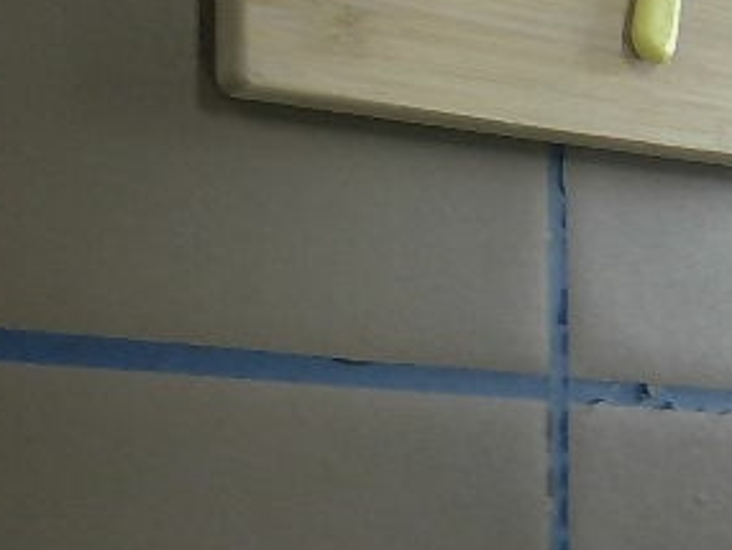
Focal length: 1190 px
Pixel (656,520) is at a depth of 19.8 inches.
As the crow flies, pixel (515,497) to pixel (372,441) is 2.7 inches.
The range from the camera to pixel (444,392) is 17.4 inches.
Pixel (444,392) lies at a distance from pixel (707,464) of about 5.6 inches.
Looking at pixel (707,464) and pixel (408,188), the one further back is pixel (707,464).
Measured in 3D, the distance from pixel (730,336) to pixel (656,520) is 3.5 inches.
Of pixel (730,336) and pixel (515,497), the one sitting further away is pixel (730,336).
